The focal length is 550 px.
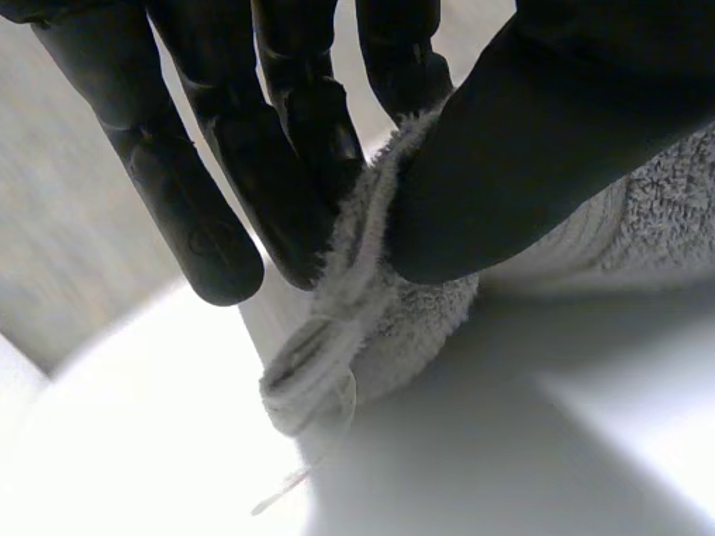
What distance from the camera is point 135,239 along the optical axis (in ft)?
2.071

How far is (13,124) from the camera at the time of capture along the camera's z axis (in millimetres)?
562

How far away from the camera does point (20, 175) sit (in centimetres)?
57.7

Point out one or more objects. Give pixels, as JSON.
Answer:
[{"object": "loose thread", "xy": [292, 486]}]

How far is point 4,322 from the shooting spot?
0.612 m

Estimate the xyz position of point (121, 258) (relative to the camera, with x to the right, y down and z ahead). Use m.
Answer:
(-0.266, -0.011, 0.633)

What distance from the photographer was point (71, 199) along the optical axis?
598 mm

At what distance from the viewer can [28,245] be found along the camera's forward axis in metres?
0.599

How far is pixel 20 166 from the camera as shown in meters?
0.575

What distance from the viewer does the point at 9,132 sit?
56.3 cm
